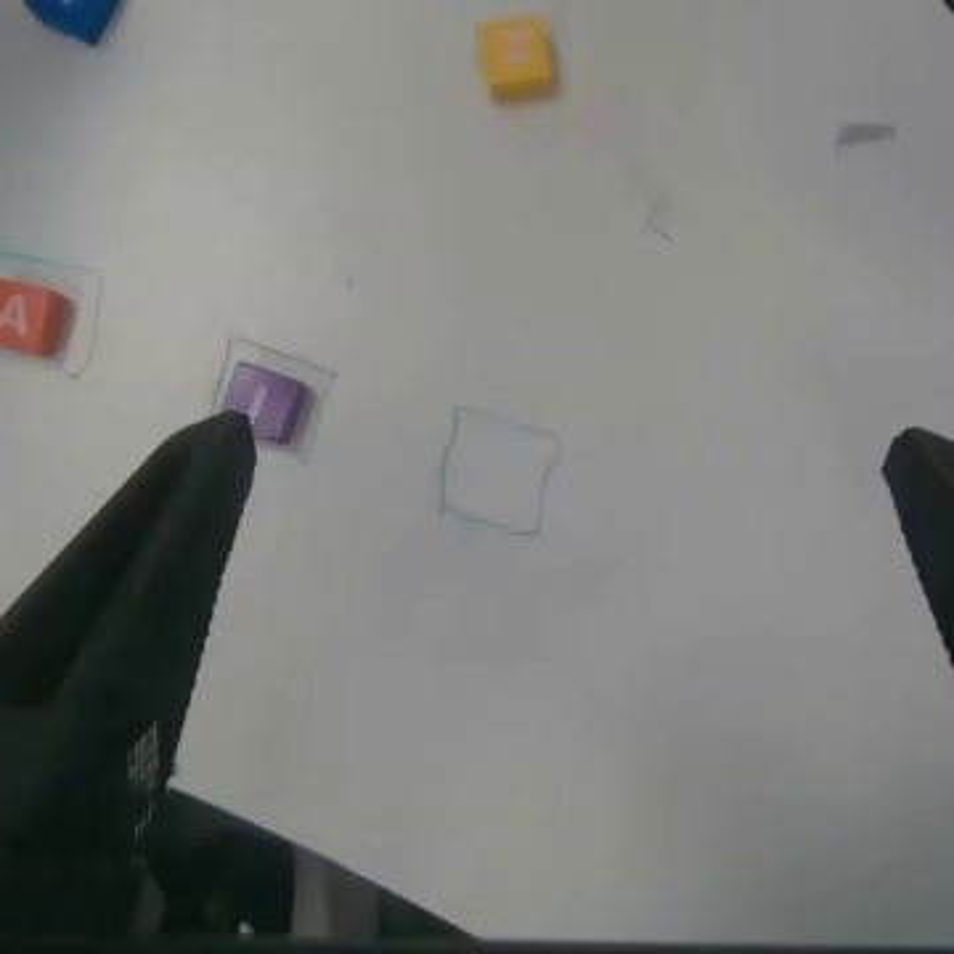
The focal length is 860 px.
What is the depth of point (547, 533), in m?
0.397
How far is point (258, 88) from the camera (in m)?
0.404
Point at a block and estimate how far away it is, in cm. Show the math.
Position in the image: (518, 54)
Edges: (480, 61), (552, 54)
Apparent span = sqrt((552 - 480)**2 + (61 - 54)**2) = 72 px
Actual span ~ 3.2 cm
Depth = focal length * actual span / apparent span = 860 * 3.2 / 72 = 38.2 cm
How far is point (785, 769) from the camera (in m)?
0.392
